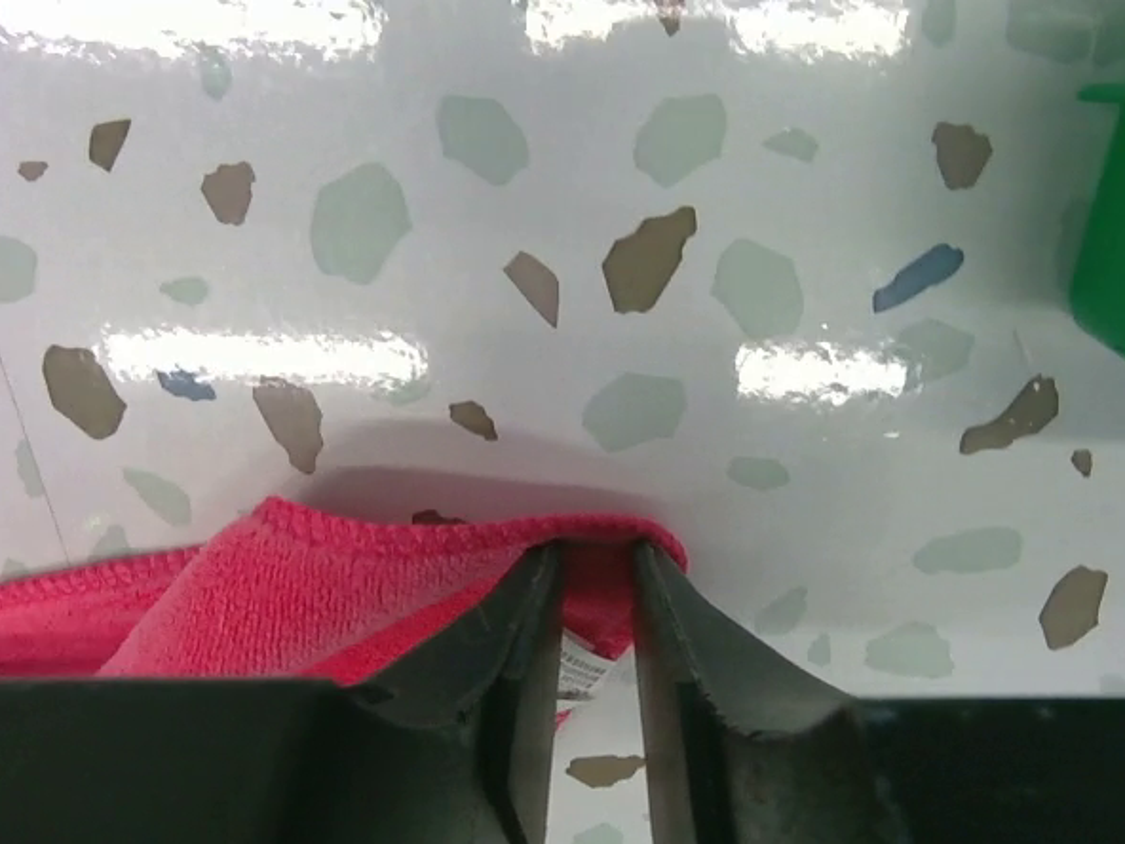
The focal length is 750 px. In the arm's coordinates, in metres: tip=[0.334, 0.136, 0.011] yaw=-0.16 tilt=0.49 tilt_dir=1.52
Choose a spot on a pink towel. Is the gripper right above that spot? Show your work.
Pink towel: at (303, 590)
Where the gripper would land: (595, 555)
Error right in the picture ≈ -0.057 m
Error up in the picture ≈ -0.005 m
Picture right, in the arm's axes = (cos(yaw), sin(yaw)) = (cos(-0.16), sin(-0.16)) = (0.987, -0.159)
Picture up, in the arm's axes = (-sin(yaw), cos(yaw)) = (0.159, 0.987)
Move = error right × picture right + error up × picture up = -0.057 × (0.987, -0.159) + (-0.005) × (0.159, 0.987) = (-0.057, 0.004) m
Target = tip + move = (0.334, 0.136) + (-0.057, 0.004) = (0.277, 0.140) m
Length of the move = √((-0.057)² + 0.004²) = 0.057 m
Lined up (within 0.02 m)? 0.057 ≥ 0.02, so no
